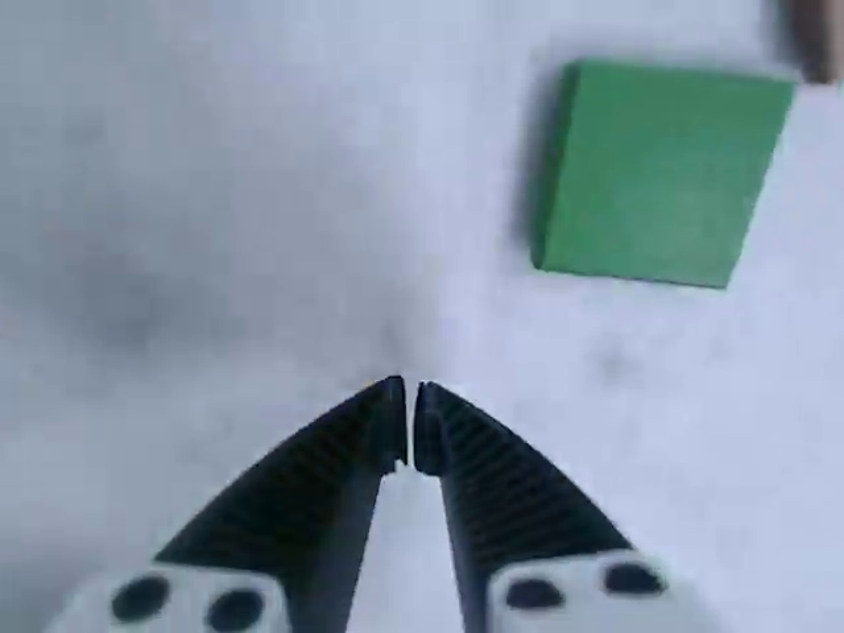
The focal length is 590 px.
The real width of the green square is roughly four centimetres.
